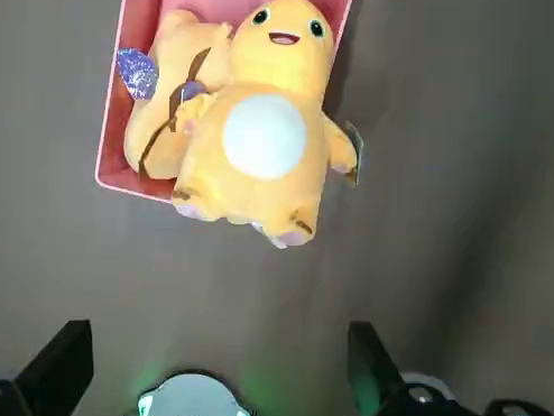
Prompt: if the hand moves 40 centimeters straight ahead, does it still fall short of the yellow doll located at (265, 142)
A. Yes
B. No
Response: B. No

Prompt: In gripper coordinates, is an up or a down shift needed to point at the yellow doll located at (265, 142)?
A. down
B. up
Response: B. up

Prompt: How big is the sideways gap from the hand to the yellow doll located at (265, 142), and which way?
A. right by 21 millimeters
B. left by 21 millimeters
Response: A. right by 21 millimeters

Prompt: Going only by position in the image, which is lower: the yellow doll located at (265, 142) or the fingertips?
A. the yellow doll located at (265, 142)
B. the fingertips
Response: B. the fingertips

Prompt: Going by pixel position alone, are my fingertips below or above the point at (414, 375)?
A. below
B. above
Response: B. above

